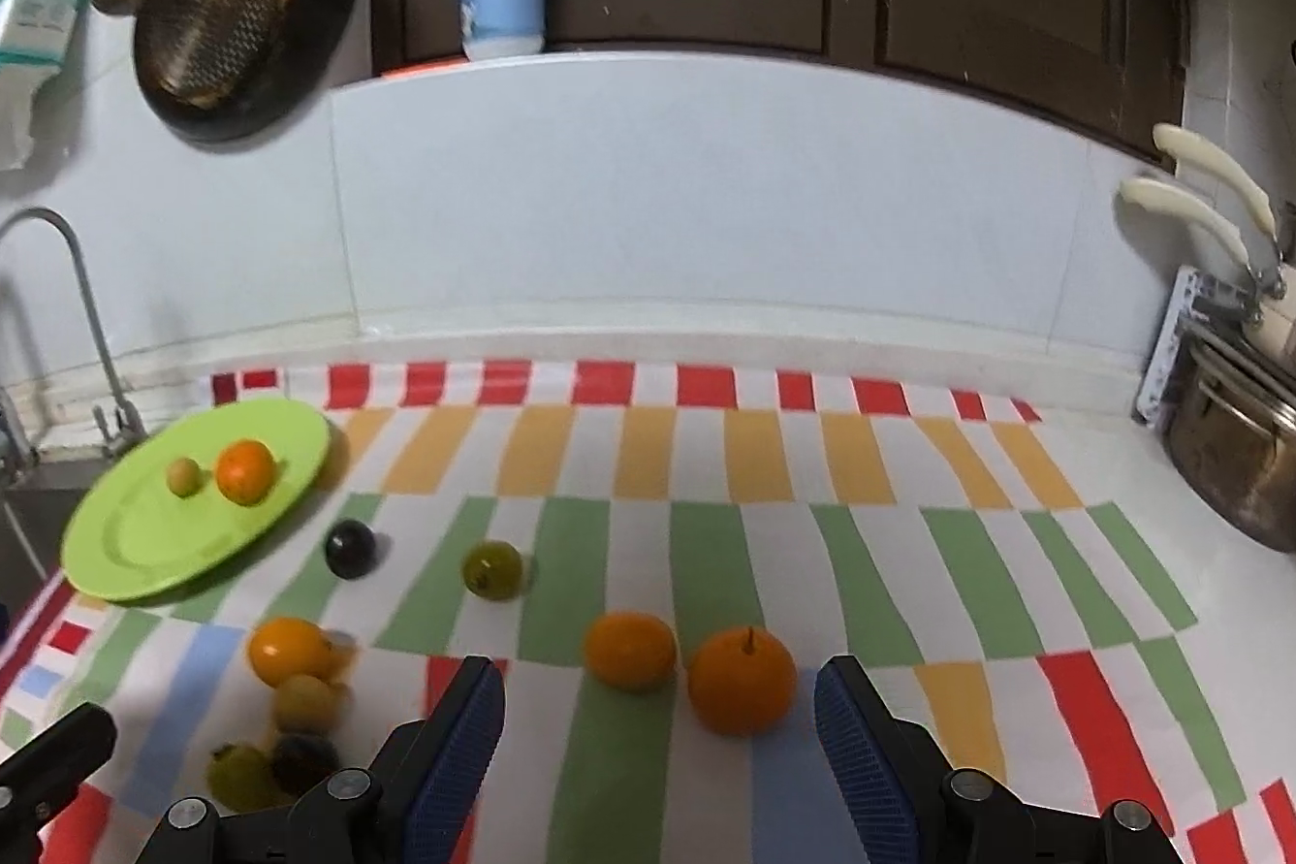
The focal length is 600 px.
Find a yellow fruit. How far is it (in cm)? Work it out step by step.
Location: (631, 650)
Edges: (583, 651), (676, 651)
Span in the image = 676 - 583 = 93 px
Real span ≈ 3.6 cm
Depth = focal length · real span / span in the image = 600 · 3.6 / 93 = 23.2 cm
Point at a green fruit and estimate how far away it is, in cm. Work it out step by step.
Location: (491, 571)
Edges: (462, 570), (524, 570)
Span in the image = 524 - 462 = 62 px
Real span ≈ 2.8 cm
Depth = focal length · real span / span in the image = 600 · 2.8 / 62 = 27.1 cm
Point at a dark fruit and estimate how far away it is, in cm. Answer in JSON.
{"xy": [351, 540], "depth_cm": 26.5}
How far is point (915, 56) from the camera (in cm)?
34.7
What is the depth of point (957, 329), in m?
0.429
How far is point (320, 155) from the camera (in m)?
0.336
